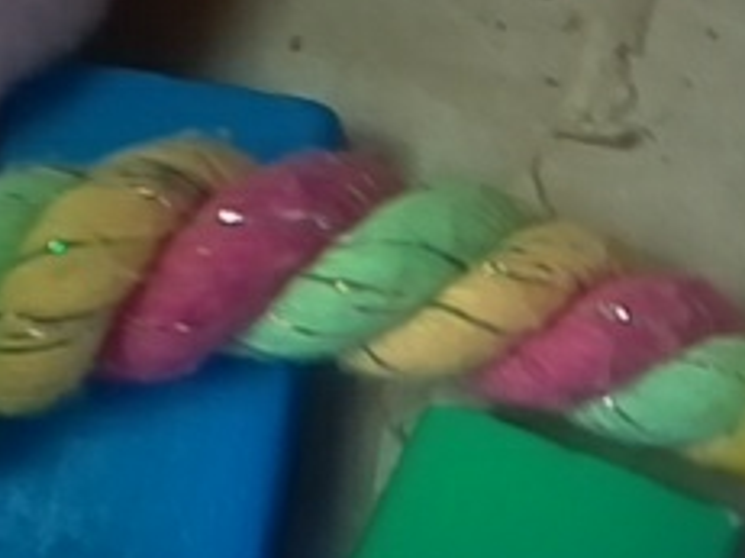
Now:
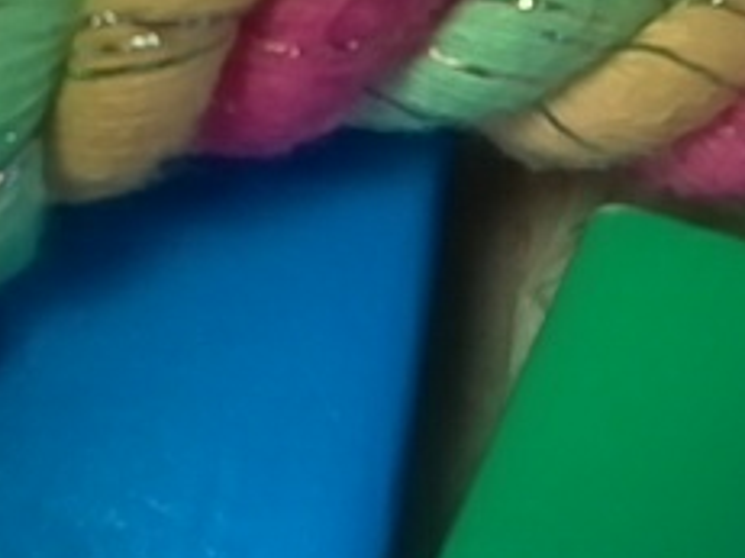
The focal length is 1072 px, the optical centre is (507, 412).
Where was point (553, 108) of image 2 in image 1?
[372, 347]
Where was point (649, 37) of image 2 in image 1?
[446, 298]
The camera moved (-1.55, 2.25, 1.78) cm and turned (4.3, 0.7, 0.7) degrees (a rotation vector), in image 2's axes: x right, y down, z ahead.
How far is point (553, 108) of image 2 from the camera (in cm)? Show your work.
Match in image 1: (372, 347)
Lens distortion: small
With the camera's turn undone = (372, 347) rotated by (-4.3, -0.7, -0.7) degrees = (359, 429)
Shift in y = 429 - 108 = 321 px
Pixels from centre = 429 - 412 = 17 px
Depth = (focal length * move down - pixels from centre * move ahead) / shift = (1072 * 2.25 - 17 * 1.78) / 321 = (2412 - 30.26) / 321 = 2381.74 / 321 = 7.4 cm
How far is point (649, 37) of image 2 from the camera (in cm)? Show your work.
Match in image 1: (446, 298)
Lens distortion: small
With the camera's turn undone = (446, 298) rotated by (-4.3, -0.7, -0.7) degrees = (432, 380)
Shift in y = 380 - 37 = 343 px
Pixels from centre = 380 - 412 = -32 px
Depth = (focal length * move down - pixels from centre * move ahead) / shift = (1072 * 2.25 - (-32) * 1.78) / 343 = (2412 - (-56.96)) / 343 = 2468.96 / 343 = 7.2 cm
